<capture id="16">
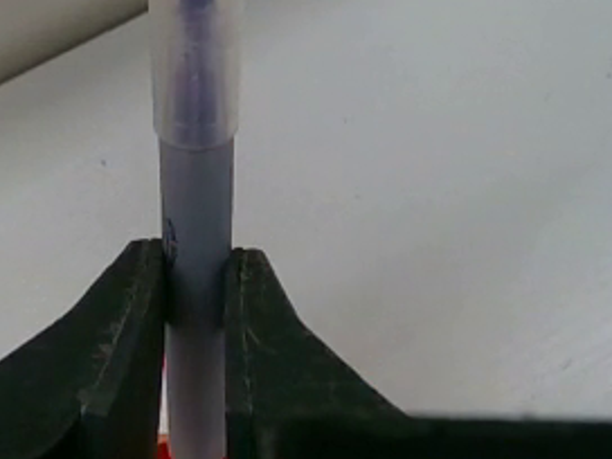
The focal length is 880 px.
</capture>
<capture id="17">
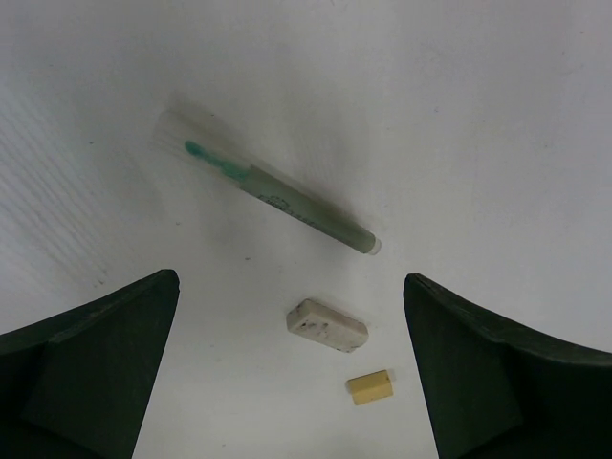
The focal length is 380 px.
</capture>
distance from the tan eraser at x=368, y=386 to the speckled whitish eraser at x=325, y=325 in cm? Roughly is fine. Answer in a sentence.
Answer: The tan eraser at x=368, y=386 and the speckled whitish eraser at x=325, y=325 sit about 10 cm from each other.
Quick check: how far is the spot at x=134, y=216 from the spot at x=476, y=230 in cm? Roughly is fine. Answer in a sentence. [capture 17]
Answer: The real-world distance between the spot at x=134, y=216 and the spot at x=476, y=230 is approximately 18 cm.
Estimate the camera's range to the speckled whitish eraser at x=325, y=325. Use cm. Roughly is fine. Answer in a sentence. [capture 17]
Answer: Relative to the camera, the speckled whitish eraser at x=325, y=325 sits at a depth of 22 cm.
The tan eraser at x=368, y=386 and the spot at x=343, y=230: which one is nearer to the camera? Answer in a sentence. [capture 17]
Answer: Between the tan eraser at x=368, y=386 and the spot at x=343, y=230, the one that comes first in depth is the spot at x=343, y=230.
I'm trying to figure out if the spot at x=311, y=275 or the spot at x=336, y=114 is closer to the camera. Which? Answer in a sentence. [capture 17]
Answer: Measured from the camera, the closer of the spot at x=311, y=275 and the spot at x=336, y=114 is the spot at x=336, y=114.
